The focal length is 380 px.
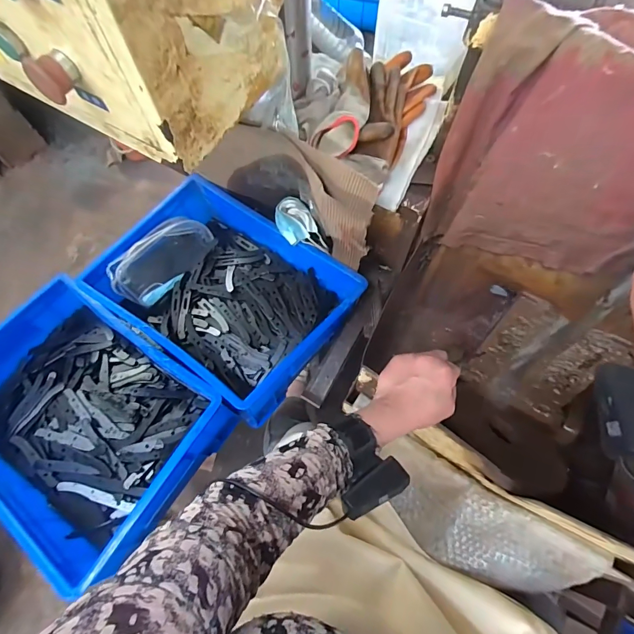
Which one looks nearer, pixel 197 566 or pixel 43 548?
pixel 197 566

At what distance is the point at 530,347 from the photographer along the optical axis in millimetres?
555

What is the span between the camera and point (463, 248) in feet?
1.75

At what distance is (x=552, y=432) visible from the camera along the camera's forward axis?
1.935 ft

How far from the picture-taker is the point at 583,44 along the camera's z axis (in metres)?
0.38

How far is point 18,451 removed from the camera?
63.5cm

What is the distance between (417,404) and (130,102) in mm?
418

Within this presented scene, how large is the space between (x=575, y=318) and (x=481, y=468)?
9.13 inches

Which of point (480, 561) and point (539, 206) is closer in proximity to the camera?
point (539, 206)

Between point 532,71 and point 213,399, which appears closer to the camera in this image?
point 532,71

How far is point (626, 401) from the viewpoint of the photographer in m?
0.29

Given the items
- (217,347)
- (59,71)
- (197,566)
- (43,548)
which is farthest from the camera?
(217,347)

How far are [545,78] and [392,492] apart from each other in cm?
45.4

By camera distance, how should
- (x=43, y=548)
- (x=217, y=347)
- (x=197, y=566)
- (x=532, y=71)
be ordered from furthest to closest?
(x=217, y=347)
(x=43, y=548)
(x=532, y=71)
(x=197, y=566)

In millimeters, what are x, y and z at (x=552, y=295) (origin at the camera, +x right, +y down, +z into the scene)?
(312, -29, 501)

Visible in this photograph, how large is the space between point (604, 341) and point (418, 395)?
0.29 meters

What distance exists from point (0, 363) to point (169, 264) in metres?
0.34

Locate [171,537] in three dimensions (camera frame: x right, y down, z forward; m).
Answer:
(-0.106, 0.160, 0.276)

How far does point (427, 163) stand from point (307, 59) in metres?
0.23

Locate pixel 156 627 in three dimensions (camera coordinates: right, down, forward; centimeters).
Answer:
(-9.1, 17.7, 21.5)

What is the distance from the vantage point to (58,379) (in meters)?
0.67

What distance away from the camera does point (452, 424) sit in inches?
21.83

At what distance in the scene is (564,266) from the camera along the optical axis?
448 millimetres
